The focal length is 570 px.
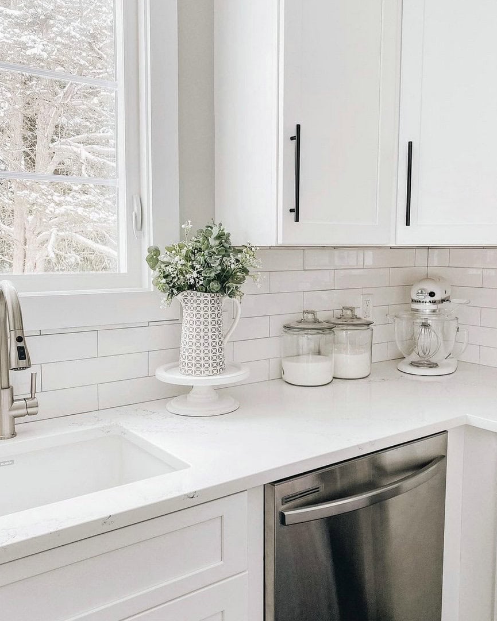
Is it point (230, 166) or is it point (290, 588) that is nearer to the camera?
point (290, 588)

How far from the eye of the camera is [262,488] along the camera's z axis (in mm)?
1202

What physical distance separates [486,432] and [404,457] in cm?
29

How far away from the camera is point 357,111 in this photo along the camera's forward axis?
163cm

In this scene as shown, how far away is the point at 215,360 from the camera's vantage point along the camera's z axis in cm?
153

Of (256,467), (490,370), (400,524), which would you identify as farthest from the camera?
(490,370)

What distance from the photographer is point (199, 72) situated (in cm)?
170

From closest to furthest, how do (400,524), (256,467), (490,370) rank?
1. (256,467)
2. (400,524)
3. (490,370)

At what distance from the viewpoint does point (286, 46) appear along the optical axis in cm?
145

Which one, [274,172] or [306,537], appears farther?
[274,172]

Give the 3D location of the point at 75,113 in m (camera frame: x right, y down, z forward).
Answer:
(-0.47, -0.54, 1.56)

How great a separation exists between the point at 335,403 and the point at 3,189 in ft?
3.54

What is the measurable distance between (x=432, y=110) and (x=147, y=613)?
1.55 m

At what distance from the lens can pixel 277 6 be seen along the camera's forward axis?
4.76 ft

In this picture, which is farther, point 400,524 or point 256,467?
point 400,524

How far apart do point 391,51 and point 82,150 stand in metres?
0.96

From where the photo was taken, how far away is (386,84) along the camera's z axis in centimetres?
170

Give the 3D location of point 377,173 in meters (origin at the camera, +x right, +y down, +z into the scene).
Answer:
(0.39, -0.41, 1.71)

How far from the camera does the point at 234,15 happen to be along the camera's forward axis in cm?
161

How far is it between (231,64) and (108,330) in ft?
2.76

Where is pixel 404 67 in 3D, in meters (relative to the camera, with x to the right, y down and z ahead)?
(0.48, -0.75, 1.73)

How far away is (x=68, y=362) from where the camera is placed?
1.54 meters

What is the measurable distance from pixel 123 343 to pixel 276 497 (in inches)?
26.3
